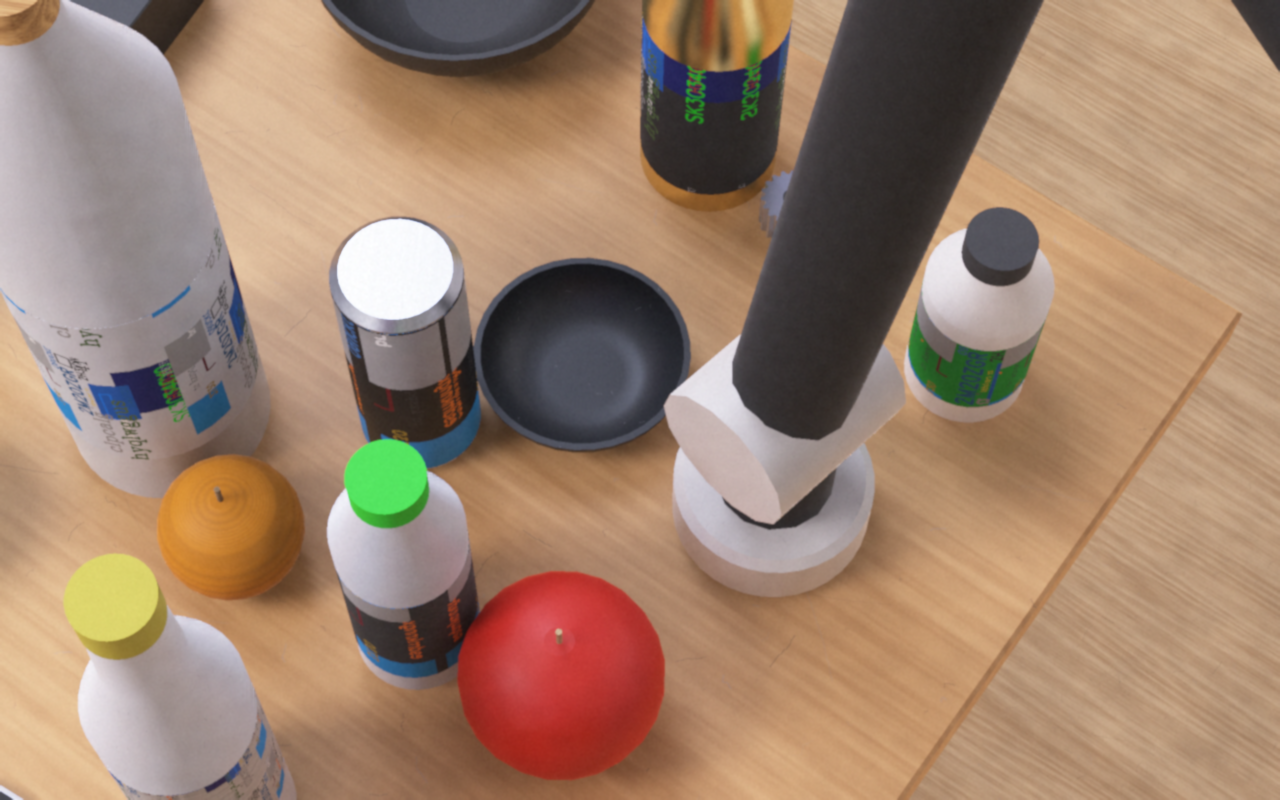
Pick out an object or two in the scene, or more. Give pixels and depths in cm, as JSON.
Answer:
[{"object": "can", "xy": [408, 336], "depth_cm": 88.7}]

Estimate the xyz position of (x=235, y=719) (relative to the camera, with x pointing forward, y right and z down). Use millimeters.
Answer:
(801, -142, 112)

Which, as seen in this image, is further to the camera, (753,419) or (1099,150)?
(1099,150)

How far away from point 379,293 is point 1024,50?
126.0 cm

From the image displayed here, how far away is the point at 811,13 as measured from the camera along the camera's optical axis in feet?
6.725

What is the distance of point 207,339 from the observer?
902mm

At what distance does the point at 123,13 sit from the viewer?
1059 millimetres

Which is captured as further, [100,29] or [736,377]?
[736,377]

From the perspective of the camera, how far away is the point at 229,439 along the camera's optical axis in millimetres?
974

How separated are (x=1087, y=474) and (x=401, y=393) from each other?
30.6 cm

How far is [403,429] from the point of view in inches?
37.80

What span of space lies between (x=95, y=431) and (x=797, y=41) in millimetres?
1201

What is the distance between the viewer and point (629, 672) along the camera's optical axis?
887mm

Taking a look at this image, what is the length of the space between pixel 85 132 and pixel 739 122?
12.81 inches

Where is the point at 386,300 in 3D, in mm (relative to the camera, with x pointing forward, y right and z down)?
(885, -99, -39)

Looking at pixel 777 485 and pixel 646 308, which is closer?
pixel 777 485

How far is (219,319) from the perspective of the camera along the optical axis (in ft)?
2.967

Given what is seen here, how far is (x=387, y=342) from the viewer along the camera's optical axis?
2.922ft
